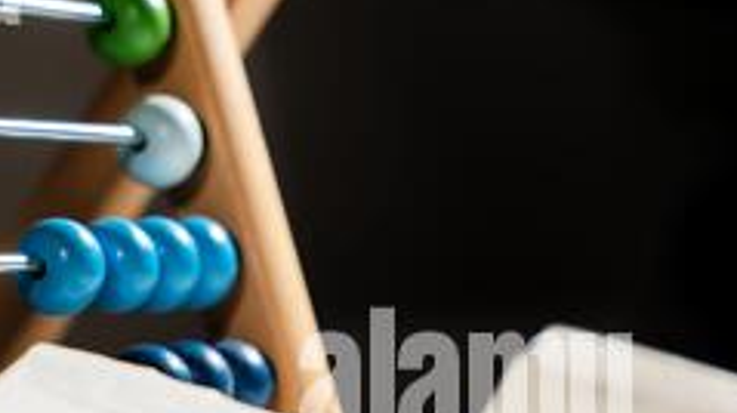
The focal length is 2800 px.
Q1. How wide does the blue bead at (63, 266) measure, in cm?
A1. 1.6

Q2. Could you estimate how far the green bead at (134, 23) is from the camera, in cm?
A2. 49.6

